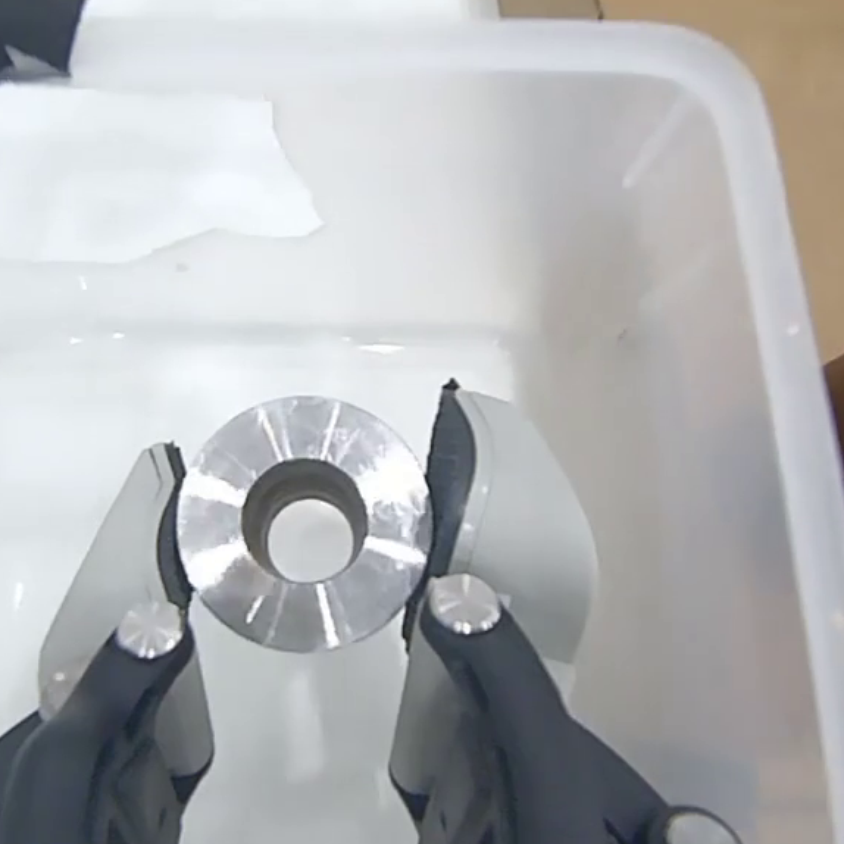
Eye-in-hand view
Query: If the gripper is at the image centre, which way, left or right, must it move in the image to get away from the metal bushing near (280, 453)?
Result: right
Query: If this photo were mirrored left to right, would the metal bushing end up on the left half?
Result: no
